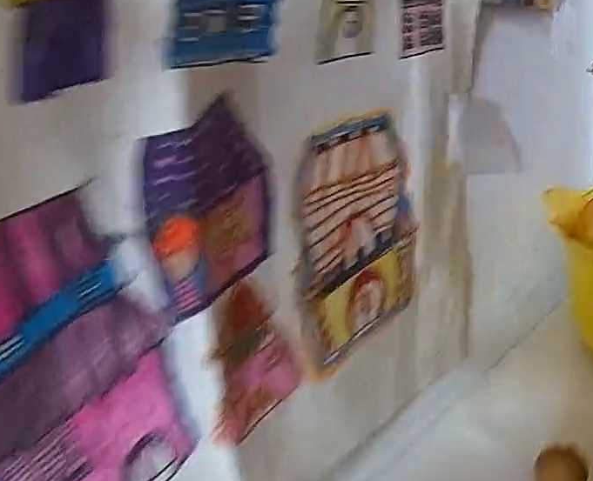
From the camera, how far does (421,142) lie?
11.92 inches

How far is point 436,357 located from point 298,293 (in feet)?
0.418

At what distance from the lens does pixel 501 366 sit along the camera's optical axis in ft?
1.316

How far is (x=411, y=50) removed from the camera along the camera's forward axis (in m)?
0.287

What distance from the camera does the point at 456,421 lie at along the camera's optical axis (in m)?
0.354

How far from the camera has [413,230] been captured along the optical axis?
1.011 ft

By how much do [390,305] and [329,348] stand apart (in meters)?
0.046

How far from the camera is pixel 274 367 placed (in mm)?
248

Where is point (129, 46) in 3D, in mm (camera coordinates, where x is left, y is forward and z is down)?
(51, 183, -59)

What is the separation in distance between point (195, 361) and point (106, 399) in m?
0.035

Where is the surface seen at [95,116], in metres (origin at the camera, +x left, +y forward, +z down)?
(0.059, 0.180, -0.038)

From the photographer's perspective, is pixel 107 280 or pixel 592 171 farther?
pixel 592 171

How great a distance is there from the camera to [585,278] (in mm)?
358

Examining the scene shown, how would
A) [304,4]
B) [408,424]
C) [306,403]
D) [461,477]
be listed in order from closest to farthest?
[304,4] < [306,403] < [461,477] < [408,424]

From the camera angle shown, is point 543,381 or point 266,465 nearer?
point 266,465

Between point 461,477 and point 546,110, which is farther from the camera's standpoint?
point 546,110

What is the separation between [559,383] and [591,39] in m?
0.252

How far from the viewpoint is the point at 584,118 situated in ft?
1.457

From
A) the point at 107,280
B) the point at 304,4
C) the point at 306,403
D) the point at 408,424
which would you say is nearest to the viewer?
the point at 107,280

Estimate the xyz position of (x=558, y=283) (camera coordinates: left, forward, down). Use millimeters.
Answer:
(-197, 460, 28)

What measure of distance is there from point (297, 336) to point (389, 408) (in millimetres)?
88

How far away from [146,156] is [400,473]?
0.216 meters

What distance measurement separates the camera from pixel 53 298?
181 mm
